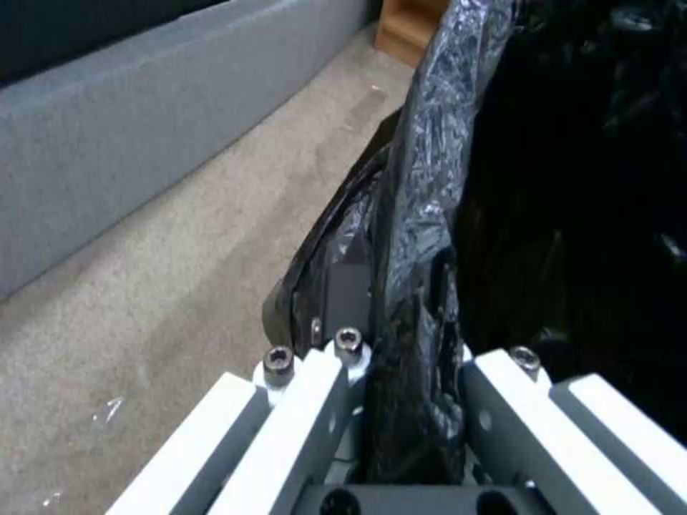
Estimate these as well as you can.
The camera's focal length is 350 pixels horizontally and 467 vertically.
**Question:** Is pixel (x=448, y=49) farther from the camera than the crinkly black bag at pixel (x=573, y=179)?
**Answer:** no

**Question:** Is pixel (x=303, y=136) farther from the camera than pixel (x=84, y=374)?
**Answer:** yes

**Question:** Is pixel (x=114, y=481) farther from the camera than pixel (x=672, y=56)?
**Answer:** yes

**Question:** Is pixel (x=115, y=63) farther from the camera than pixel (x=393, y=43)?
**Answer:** no

